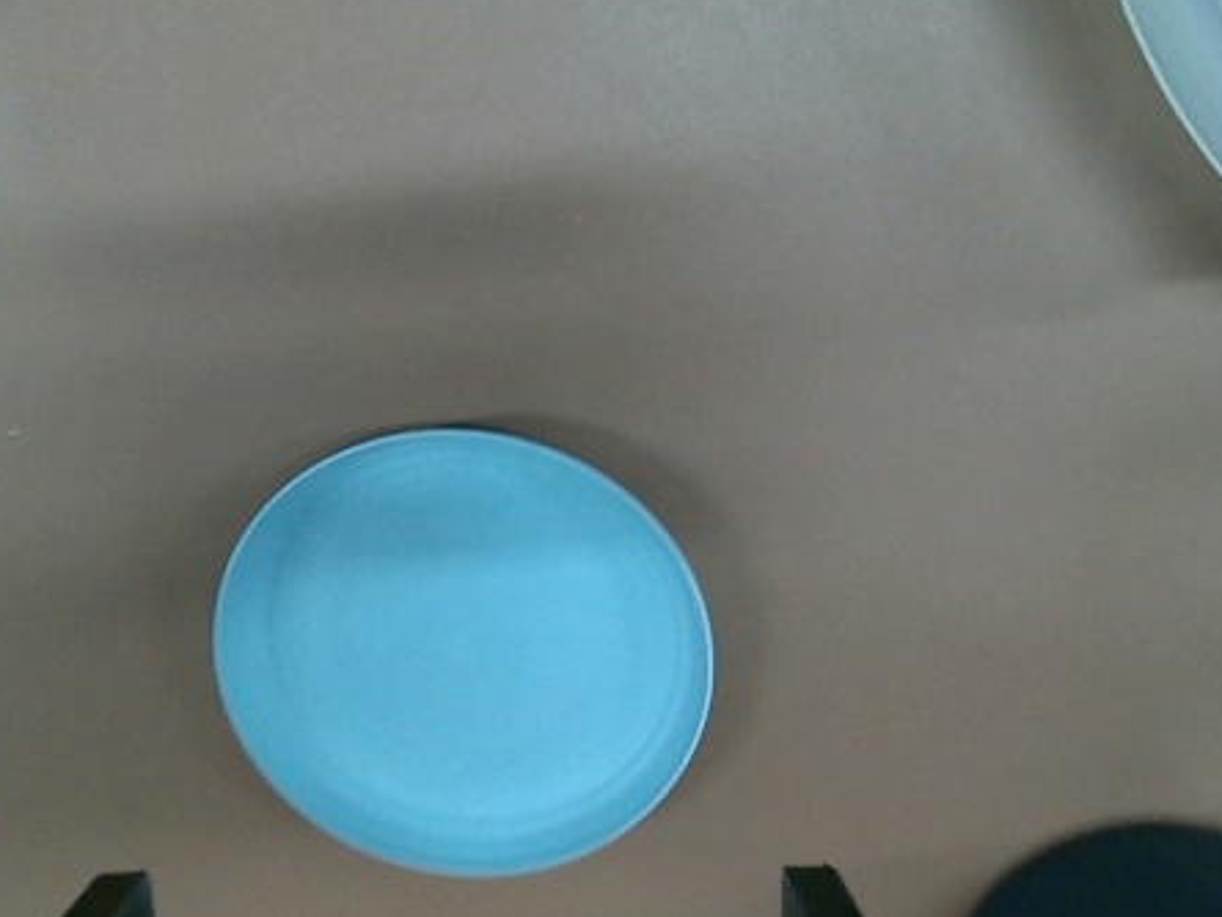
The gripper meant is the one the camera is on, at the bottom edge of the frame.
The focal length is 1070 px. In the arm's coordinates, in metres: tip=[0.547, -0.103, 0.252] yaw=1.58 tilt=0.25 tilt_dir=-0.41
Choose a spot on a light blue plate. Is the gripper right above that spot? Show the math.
Light blue plate: at (466, 643)
Spot straight below the gripper: (576, 422)
Error right in the picture ≈ -0.045 m
Error up in the picture ≈ -0.095 m
Picture right, in the arm's axes = (cos(yaw), sin(yaw)) = (cos(1.58), sin(1.58)) = (-0.009, 1.000)
Picture up, in the arm's axes = (-sin(yaw), cos(yaw)) = (-1.000, -0.009)
Move = error right × picture right + error up × picture up = -0.045 × (-0.009, 1.000) + (-0.095) × (-1.000, -0.009) = (0.095, -0.044) m
Target = tip + move = (0.547, -0.103) + (0.095, -0.044) = (0.642, -0.147) m
Distance to move = √(0.095² + (-0.044)²) = 0.105 m
Lined up (within 0.02 m)? 0.105 ≥ 0.02, so no
